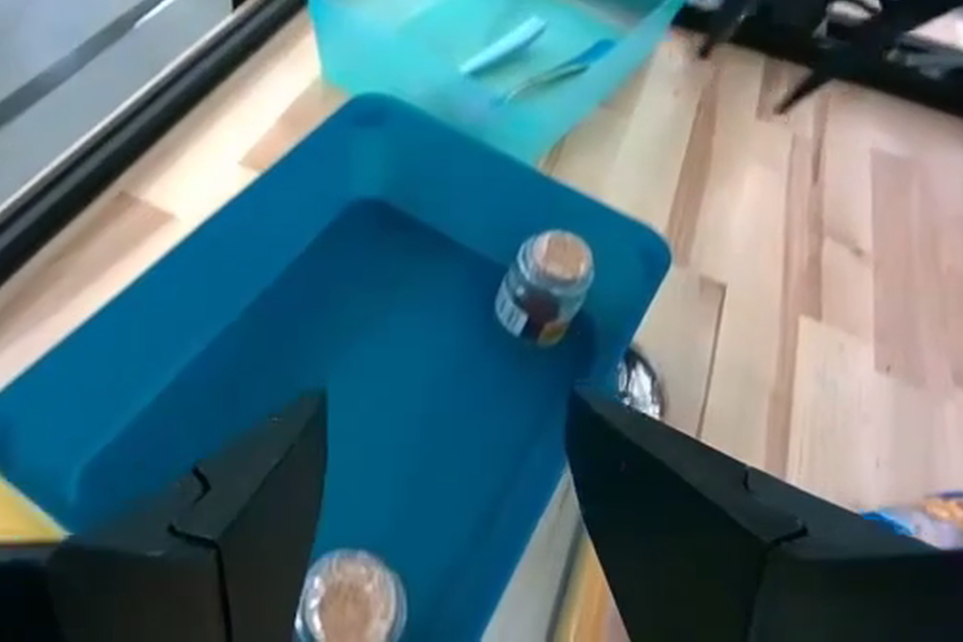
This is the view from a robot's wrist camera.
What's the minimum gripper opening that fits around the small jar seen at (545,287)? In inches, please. Approx. 1.5 in.
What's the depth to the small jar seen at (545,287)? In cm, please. Approx. 29.5 cm.
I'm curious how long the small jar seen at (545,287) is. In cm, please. Approx. 5.8 cm.
